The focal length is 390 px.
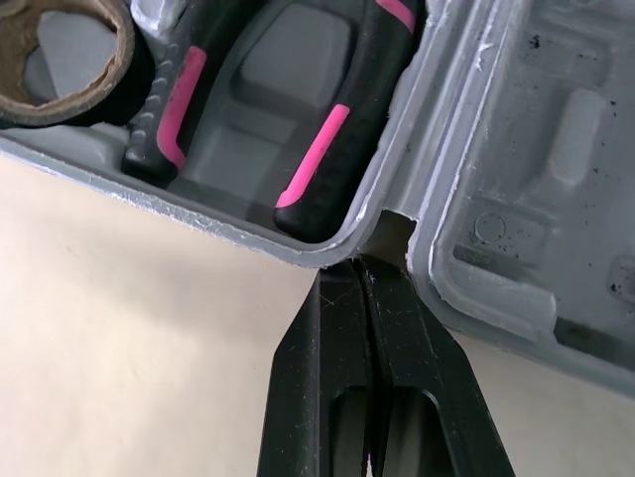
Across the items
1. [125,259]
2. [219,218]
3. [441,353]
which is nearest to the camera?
[441,353]

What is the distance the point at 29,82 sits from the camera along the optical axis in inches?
4.02

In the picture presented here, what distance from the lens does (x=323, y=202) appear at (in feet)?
0.276

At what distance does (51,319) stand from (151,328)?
0.028 meters

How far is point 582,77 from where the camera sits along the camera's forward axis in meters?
0.105

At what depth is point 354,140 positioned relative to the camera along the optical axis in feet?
0.283

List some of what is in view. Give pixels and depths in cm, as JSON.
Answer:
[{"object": "tape roll", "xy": [55, 51], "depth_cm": 10.4}]

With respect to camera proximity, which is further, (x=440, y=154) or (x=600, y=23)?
(x=600, y=23)

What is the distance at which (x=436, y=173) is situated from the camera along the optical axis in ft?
0.272

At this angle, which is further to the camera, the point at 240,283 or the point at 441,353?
the point at 240,283

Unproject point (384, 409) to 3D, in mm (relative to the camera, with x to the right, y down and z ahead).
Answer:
(10, 26, 60)

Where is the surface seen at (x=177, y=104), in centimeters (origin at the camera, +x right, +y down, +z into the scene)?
(-3.3, -3.2, 9.2)

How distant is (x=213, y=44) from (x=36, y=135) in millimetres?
47

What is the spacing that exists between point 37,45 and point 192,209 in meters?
0.070

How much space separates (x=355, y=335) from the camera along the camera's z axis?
2.51 inches

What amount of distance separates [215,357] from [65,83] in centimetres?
8.1

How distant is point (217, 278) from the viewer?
10.2cm

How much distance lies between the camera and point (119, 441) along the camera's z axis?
0.318 feet
